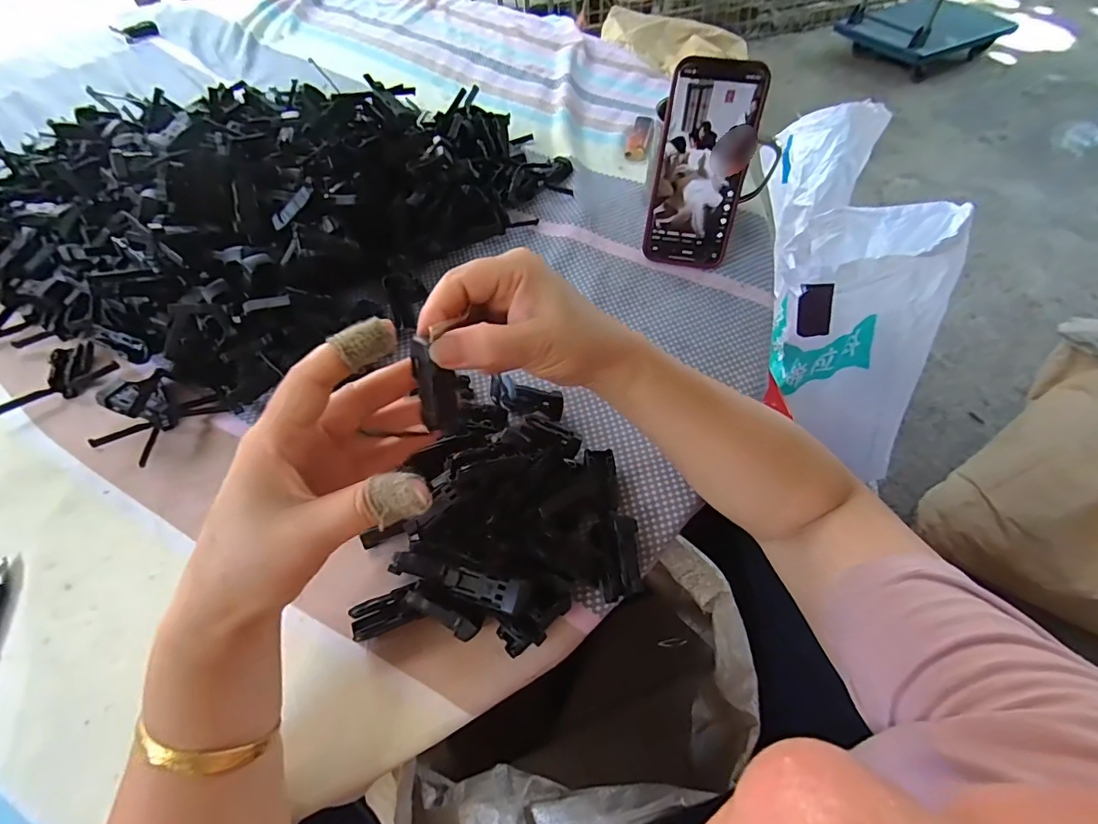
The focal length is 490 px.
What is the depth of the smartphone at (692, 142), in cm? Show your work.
Edges: (720, 58), (681, 264)
Physical span across the view ≈ 18.2 cm
Apparent span = √((720 − 681)² + (264 − 58)²) = 210 px
Distance = focal length × physical span ÷ apparent span = 490 × 18.2 ÷ 210 = 42.5 cm
